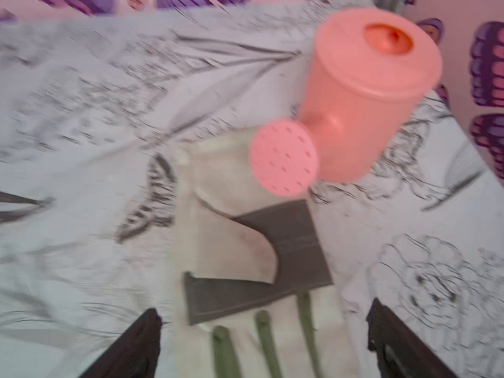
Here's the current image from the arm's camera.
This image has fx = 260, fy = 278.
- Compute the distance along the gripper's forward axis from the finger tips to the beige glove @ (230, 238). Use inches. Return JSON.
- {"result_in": 4.7}
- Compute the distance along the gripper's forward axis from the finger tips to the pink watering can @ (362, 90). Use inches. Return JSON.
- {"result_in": 4.6}
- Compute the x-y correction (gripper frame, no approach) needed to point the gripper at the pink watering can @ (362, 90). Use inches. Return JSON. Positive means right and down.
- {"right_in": 2.7, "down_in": -2.2}
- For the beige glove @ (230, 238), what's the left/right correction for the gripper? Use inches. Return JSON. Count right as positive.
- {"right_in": -1.1}
